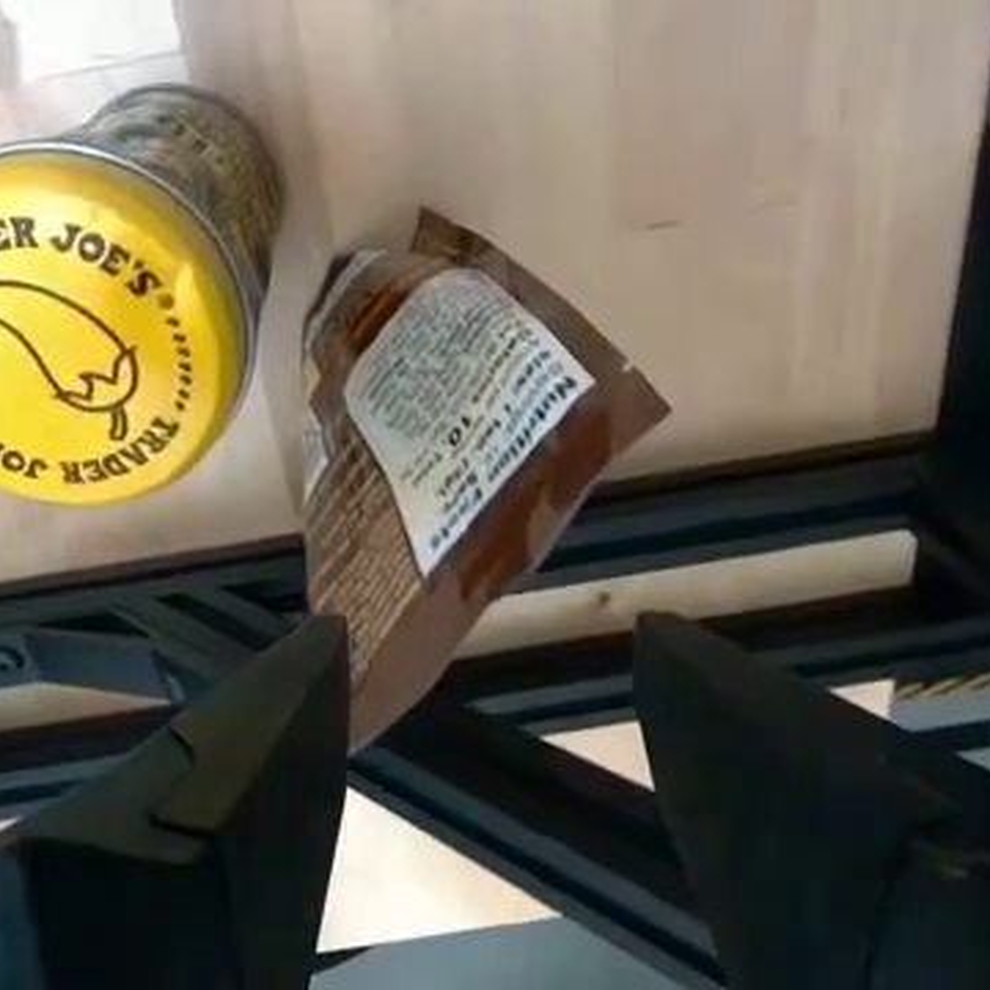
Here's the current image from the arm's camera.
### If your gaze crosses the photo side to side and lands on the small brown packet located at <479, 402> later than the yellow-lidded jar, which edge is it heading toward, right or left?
right

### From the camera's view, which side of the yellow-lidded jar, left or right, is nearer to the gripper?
right

